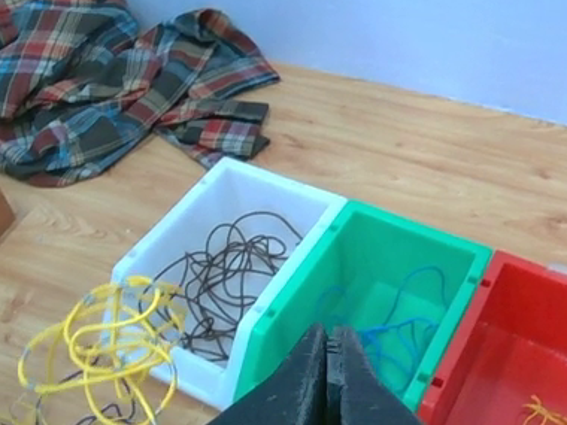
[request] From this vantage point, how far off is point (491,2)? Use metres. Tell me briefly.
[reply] Roughly 0.629m from the viewpoint.
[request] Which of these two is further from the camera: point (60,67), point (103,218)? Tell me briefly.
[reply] Point (60,67) is the farther one.
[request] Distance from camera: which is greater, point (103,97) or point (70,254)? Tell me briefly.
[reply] The farther one is point (103,97).
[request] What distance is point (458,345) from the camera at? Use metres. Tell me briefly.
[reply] Roughly 0.403m from the viewpoint.
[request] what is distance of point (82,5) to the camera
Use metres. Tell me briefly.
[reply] Roughly 0.814m.
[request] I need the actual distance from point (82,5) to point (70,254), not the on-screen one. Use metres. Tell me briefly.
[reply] Close to 0.354m.
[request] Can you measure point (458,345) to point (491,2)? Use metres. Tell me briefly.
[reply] Approximately 0.382m.
